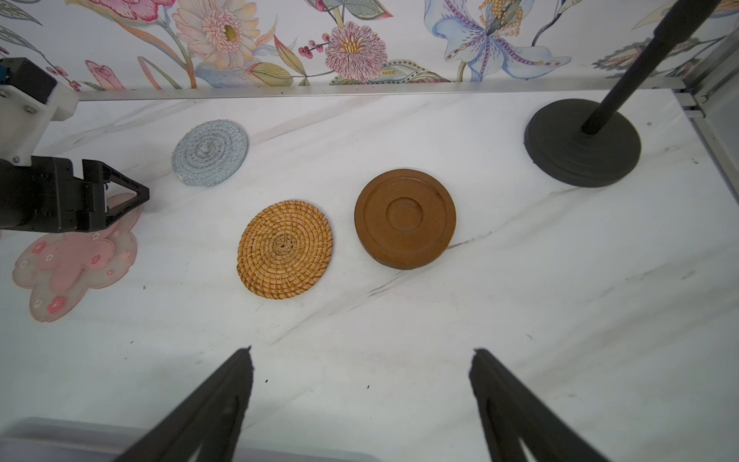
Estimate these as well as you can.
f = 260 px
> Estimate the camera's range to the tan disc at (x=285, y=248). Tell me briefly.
Close to 287 millimeters.
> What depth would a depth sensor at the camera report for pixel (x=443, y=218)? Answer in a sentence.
The depth is 277 millimeters.
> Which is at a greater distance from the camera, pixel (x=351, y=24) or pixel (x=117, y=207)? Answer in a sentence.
Pixel (x=351, y=24) is the farther one.
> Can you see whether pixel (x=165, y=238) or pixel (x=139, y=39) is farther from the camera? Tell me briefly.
Looks like pixel (x=139, y=39).
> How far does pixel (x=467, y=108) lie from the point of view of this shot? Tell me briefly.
Somewhere near 350 millimeters.
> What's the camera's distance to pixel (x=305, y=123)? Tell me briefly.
Looks like 371 millimeters.
